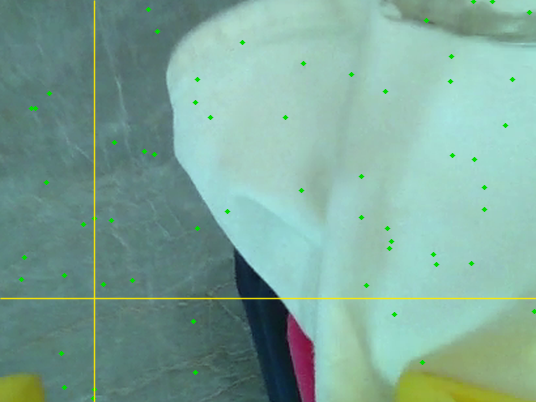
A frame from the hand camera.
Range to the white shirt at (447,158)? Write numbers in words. Nine centimetres.
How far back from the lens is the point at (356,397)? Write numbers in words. Ten centimetres.
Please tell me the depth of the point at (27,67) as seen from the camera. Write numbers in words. Twenty-two centimetres.
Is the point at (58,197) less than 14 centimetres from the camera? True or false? False.
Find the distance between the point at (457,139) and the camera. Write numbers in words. Nine centimetres.
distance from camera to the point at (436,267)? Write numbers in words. Nine centimetres.
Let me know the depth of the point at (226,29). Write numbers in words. Eleven centimetres.
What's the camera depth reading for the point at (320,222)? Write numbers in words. Ten centimetres.
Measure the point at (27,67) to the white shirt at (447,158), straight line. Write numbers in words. Twenty centimetres.
